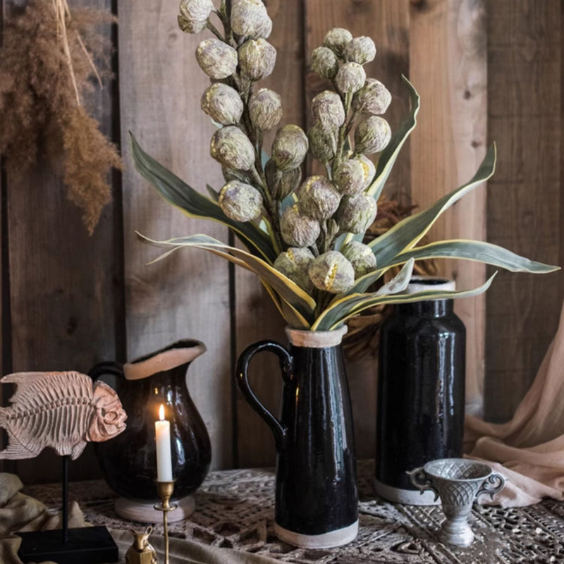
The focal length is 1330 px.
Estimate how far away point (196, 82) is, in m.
2.10
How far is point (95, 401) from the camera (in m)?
1.77
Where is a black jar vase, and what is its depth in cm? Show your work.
Location: (419, 390)
Edge pixels: (405, 503), (434, 278)
Size in pixels = √((434 − 405)² + (503 − 278)²) = 227 px
Actual size ≈ 33.4 cm
Depth = focal length × actual size ÷ size in pixels = 1330 × 33.4 ÷ 227 = 195.7 cm
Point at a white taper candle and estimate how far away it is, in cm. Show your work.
Location: (163, 448)
Edge pixels: (161, 405), (164, 481)
Size in pixels = √((164 − 161)² + (481 − 405)²) = 76 px
Actual size ≈ 9.3 cm
Depth = focal length × actual size ÷ size in pixels = 1330 × 9.3 ÷ 76 = 162.8 cm
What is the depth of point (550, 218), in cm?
224.2
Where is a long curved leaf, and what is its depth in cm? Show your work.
Location: (397, 299)
Edge pixels: (311, 326), (491, 283)
Size in pixels = √((491 − 311)² + (326 − 283)²) = 185 px
Actual size ≈ 25.2 cm
Depth = focal length × actual size ÷ size in pixels = 1330 × 25.2 ÷ 185 = 181.2 cm
